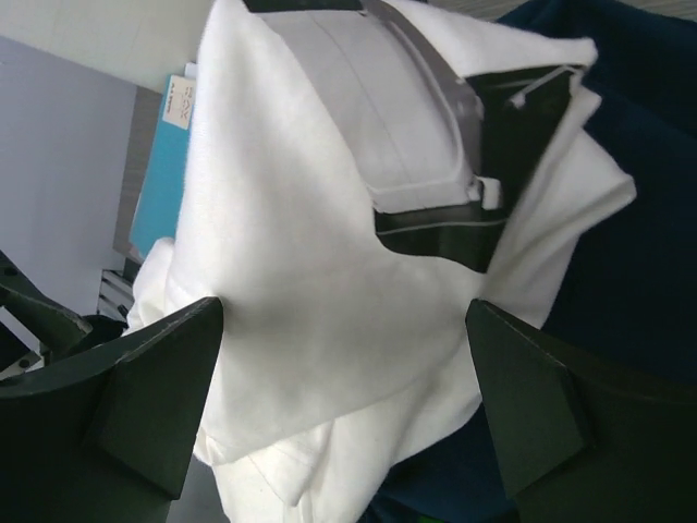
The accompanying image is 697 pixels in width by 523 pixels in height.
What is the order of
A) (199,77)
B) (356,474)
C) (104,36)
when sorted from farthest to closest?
(104,36), (356,474), (199,77)

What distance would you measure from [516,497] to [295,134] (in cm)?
11.7

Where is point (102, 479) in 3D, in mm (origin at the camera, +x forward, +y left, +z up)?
(79, 46, -41)

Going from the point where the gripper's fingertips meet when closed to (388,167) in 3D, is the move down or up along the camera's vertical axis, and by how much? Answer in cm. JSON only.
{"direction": "up", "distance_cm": 4.5}

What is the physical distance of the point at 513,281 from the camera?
5.39 inches

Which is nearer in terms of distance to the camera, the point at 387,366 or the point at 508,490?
the point at 508,490

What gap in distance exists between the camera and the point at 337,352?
0.482 ft

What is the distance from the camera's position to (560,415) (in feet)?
0.277

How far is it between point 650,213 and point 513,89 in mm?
67

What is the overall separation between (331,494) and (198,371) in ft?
0.270

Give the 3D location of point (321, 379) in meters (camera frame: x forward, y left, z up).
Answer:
(0.150, 0.010, -0.042)

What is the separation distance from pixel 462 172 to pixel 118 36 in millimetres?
547

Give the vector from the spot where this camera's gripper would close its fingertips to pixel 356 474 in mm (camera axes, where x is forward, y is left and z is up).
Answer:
(15, -5, -65)

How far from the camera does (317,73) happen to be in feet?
0.407

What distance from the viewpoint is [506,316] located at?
0.404ft

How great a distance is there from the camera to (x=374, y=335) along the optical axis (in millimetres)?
145

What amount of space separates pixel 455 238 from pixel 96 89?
2.461ft

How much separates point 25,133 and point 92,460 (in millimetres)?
731

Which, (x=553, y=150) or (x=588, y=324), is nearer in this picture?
(x=553, y=150)

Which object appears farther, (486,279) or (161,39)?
(161,39)

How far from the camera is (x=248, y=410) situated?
157mm

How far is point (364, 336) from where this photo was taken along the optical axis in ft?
0.477

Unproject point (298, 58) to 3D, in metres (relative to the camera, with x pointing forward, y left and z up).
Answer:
(0.125, 0.015, 0.060)

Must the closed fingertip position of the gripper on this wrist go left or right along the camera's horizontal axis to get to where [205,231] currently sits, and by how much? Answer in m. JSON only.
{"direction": "left", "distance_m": 0.045}

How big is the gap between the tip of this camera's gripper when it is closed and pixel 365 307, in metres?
0.011

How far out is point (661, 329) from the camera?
0.454ft

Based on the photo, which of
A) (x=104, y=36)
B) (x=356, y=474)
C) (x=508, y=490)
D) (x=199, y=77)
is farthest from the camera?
(x=104, y=36)
